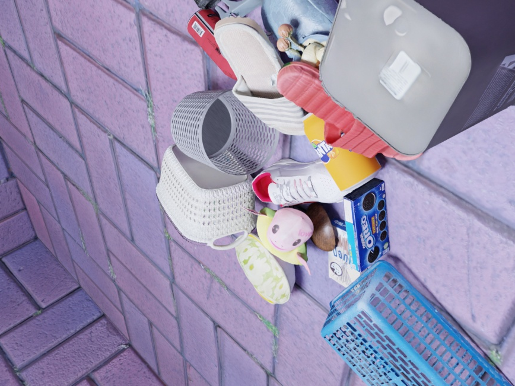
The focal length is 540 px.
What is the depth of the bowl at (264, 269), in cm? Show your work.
Edge pixels: (235, 248), (290, 291)
True span across the view ≈ 16.5 cm
Span in the image = √((290 - 235)² + (291 - 248)²) = 70 px
Distance from the camera = focal length · true span / span in the image = 540 · 16.5 / 70 = 127.3 cm
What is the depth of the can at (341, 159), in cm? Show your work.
Edge pixels: (308, 114), (354, 188)
True span across the view ≈ 14.3 cm
Span in the image = √((354 - 308)² + (188 - 114)²) = 87 px
Distance from the camera = focal length · true span / span in the image = 540 · 14.3 / 87 = 88.8 cm
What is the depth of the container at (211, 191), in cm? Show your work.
Edge pixels: (156, 185), (254, 225)
True span across the view ≈ 23.0 cm
Span in the image = √((254 - 156)² + (225 - 185)²) = 106 px
Distance from the camera = focal length · true span / span in the image = 540 · 23.0 / 106 = 117.2 cm
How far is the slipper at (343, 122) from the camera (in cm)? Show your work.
Edge pixels: (289, 62), (407, 159)
True span across the view ≈ 22.5 cm
Span in the image = √((407 - 289)² + (159 - 62)²) = 153 px
Distance from the camera = focal length · true span / span in the image = 540 · 22.5 / 153 = 79.4 cm
